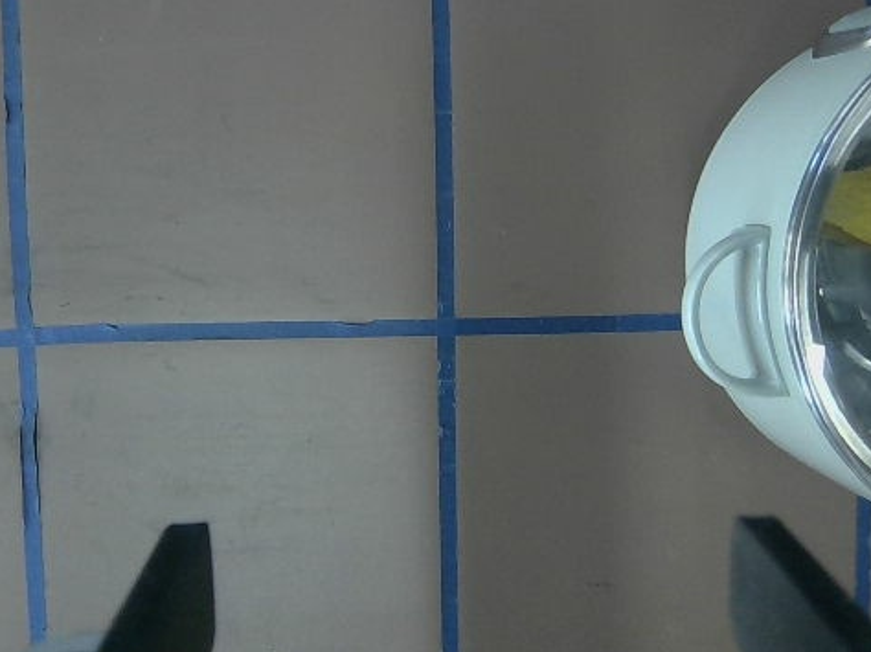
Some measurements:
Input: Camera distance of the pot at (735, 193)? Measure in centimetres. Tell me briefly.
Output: Looks like 39.9 cm.
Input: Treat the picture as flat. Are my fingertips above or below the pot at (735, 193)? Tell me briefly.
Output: In the picture, the fingertips are below the pot at (735, 193).
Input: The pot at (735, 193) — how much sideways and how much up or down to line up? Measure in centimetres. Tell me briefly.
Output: It needs 14.6 cm to the right and 5.1 cm up.
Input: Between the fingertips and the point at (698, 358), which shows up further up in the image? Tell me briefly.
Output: The point at (698, 358) is further up in the image.
